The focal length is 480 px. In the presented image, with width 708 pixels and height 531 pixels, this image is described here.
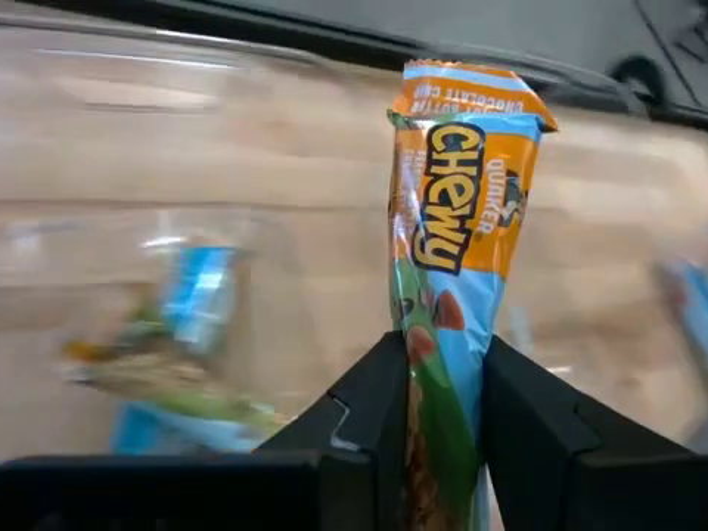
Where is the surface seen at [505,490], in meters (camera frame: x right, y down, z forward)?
(0.025, 0.037, 0.075)

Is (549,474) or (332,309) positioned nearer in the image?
(549,474)

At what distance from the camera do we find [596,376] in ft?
1.162

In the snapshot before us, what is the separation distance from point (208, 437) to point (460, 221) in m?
0.156

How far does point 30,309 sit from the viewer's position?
0.742 ft

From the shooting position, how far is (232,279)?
0.890ft

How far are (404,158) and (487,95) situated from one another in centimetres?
2.3

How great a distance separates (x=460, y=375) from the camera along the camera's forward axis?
0.085 metres

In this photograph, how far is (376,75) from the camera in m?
0.406

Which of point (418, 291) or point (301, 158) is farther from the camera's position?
point (301, 158)

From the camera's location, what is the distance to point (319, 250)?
0.998 ft

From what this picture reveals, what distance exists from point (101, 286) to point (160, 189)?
0.066 metres

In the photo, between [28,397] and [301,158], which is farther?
[301,158]

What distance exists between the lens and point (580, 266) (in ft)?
1.339

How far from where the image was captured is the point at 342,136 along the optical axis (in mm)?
357

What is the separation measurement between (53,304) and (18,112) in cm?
11.1

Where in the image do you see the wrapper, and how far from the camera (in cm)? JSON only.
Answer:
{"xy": [440, 347], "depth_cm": 8.6}

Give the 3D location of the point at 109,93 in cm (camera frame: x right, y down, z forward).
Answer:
(-14.3, -10.1, 29.3)
